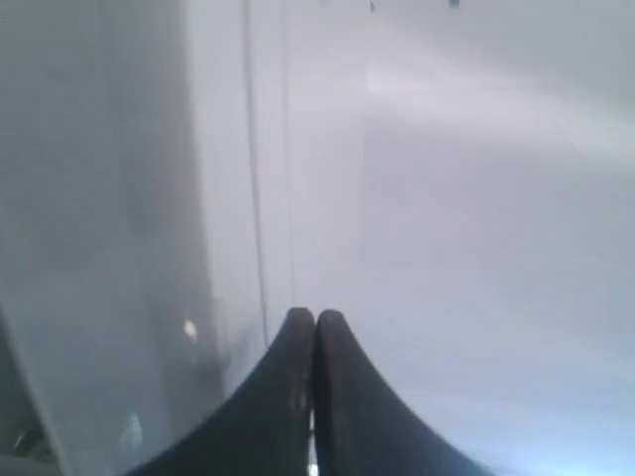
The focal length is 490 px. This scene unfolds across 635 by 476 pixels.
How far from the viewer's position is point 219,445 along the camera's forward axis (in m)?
0.065

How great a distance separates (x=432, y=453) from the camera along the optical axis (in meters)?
0.065

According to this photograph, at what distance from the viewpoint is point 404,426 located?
7.2cm

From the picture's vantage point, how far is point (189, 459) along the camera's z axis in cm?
5.9

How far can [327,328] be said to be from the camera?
104 mm

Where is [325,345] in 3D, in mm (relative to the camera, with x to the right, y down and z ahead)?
(2, 26, 100)

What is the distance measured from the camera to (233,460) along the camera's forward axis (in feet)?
0.200

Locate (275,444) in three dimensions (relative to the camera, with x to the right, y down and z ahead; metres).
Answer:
(-0.006, 0.031, 0.067)

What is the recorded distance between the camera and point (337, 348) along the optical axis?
3.82 inches

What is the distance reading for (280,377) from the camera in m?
0.085

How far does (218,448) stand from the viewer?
0.064 metres

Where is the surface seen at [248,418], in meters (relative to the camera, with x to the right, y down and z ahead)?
(-0.010, 0.030, 0.072)
